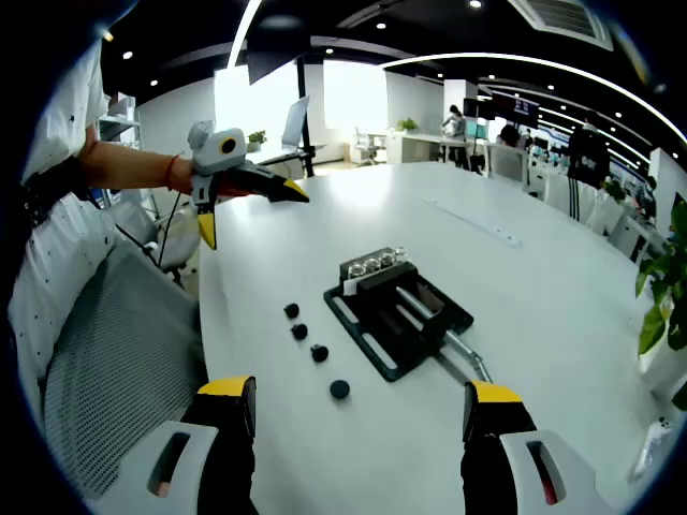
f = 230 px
Seen from the camera, the dark vise at (396, 311) lies at a depth of 246 millimeters.
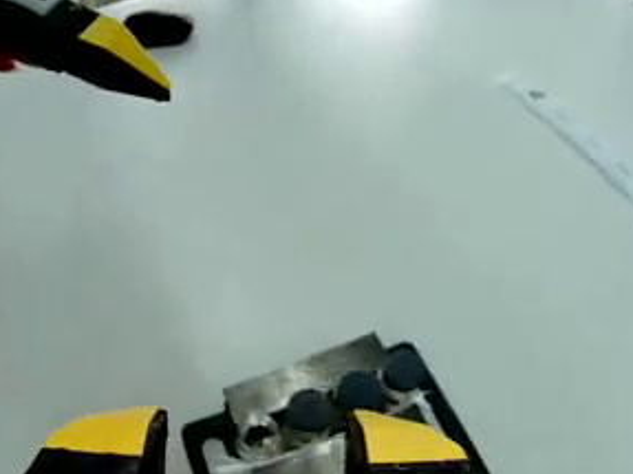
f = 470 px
Seen from the camera, the vials at (358, 391) lies at a depth of 185 millimeters.
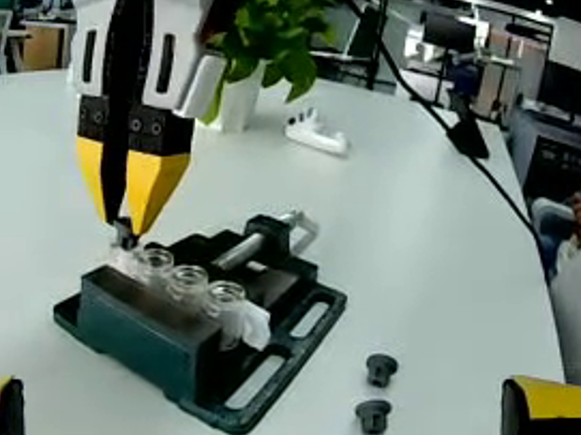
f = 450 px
Seen from the camera, pixel (573, 328) lies at a depth of 327 millimeters.
